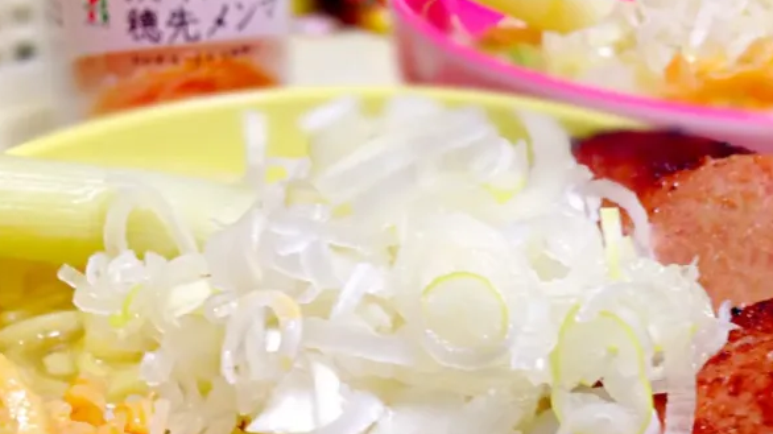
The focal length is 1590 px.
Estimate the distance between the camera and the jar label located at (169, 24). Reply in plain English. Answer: The jar label located at (169, 24) has a depth from the camera of 15.1 inches.
